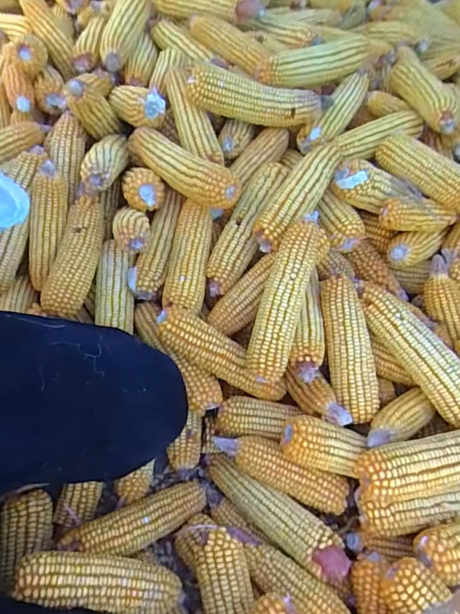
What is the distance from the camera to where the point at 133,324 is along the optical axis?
1.984 feet

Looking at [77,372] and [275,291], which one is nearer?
[77,372]

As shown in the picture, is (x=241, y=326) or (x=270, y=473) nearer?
(x=270, y=473)

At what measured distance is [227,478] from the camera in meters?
0.55

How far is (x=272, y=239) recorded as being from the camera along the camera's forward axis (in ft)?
1.78

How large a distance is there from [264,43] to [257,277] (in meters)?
0.44

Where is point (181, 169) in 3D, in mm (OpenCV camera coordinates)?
(-65, -183, 573)

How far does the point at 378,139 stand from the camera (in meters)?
0.65

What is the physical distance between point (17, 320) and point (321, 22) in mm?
845

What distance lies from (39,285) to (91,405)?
11.70 inches

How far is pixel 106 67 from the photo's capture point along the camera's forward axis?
75.8 centimetres

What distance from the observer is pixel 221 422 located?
1.809ft

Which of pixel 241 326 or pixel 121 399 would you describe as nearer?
pixel 121 399

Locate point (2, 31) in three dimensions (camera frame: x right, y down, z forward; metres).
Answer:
(-0.461, -0.560, 0.875)

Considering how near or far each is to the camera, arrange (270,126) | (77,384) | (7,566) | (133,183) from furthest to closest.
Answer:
(270,126) > (133,183) > (7,566) > (77,384)

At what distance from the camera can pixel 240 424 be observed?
542 millimetres

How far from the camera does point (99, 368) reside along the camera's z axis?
0.43 meters

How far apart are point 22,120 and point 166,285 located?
400 millimetres

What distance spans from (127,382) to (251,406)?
0.596ft

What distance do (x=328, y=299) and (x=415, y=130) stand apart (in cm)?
34.5

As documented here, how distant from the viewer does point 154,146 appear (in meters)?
0.62

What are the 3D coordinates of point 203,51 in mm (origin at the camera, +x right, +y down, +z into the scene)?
(-47, -452, 763)

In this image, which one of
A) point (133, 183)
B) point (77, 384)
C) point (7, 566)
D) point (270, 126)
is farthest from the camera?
point (270, 126)
